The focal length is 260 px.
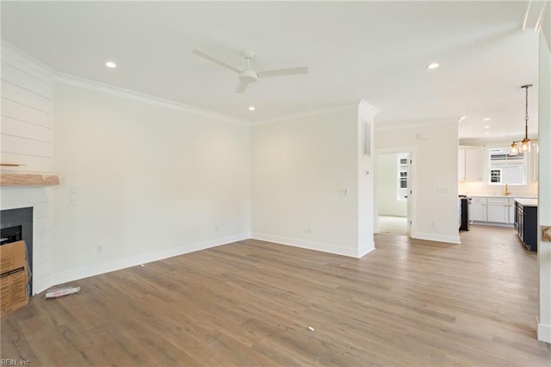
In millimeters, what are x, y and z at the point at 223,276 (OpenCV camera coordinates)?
(-768, 1365, 3854)

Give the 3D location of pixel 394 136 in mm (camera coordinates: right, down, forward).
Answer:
(3001, -1181, 6578)

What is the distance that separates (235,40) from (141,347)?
2.96m

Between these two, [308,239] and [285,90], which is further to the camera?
[308,239]

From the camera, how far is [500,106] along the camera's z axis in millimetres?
4945

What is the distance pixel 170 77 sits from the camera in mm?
3576

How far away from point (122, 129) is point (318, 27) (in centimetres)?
337

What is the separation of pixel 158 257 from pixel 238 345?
2.92m

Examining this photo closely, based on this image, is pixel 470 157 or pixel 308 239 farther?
pixel 470 157

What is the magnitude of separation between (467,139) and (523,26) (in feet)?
26.1

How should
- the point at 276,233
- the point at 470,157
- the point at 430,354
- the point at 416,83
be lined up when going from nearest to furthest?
the point at 430,354
the point at 416,83
the point at 276,233
the point at 470,157

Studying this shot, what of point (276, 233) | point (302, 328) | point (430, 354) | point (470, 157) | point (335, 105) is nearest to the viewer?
point (430, 354)

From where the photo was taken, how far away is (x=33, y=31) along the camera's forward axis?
2510 millimetres

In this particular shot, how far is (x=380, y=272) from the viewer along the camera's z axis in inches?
156

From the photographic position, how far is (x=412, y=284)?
3512 mm

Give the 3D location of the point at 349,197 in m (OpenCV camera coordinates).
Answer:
(1.37, 0.26, 4.87)

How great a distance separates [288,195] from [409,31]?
3810mm

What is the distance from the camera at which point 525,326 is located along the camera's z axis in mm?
2486

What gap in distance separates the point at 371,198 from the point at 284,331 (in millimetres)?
3603

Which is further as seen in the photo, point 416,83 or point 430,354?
point 416,83

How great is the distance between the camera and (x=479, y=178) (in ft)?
28.0

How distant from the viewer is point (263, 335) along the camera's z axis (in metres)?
2.38

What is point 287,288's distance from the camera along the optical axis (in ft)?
11.2
